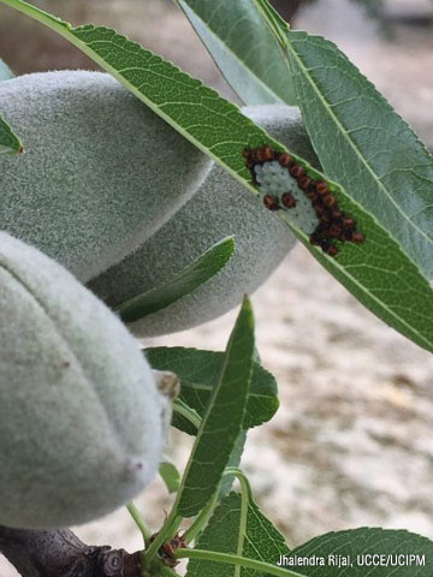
Estimate how far from the lens the narrow green leaf at x=219, y=420 is. I need it in inches.
6.1
